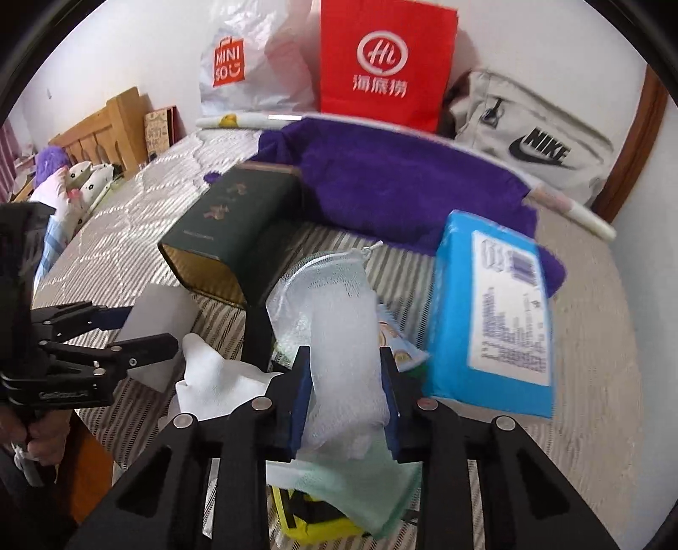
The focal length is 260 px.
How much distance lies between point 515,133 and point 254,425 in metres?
0.493

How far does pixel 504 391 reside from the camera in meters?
0.110

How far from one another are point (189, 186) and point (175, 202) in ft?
0.120

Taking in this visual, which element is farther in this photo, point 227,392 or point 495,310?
point 495,310

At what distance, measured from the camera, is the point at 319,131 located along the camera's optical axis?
14.41 inches

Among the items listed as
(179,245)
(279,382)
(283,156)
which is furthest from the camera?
(283,156)

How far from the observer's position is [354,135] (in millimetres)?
365

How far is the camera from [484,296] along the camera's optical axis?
0.147 meters

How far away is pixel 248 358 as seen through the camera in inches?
7.00

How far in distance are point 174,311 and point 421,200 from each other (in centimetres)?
27.4

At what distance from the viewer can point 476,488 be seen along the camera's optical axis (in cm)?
12.0

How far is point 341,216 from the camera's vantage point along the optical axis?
244 millimetres

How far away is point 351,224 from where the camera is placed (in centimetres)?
24.8

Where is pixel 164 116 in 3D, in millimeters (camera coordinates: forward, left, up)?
(592, 569, 526)

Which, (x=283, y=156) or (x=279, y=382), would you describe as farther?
(x=283, y=156)

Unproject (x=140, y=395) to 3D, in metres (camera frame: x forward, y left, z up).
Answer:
(0.149, 0.162, -0.094)

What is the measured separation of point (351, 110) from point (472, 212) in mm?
306

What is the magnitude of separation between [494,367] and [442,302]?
5.6 centimetres

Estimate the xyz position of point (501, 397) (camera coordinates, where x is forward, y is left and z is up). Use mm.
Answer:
(108, -87, -64)

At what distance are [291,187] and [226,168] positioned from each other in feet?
0.659

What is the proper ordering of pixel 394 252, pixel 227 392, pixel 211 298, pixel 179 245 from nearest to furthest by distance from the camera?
pixel 227 392, pixel 179 245, pixel 211 298, pixel 394 252

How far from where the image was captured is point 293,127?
34.3 cm

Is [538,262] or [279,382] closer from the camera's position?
[279,382]
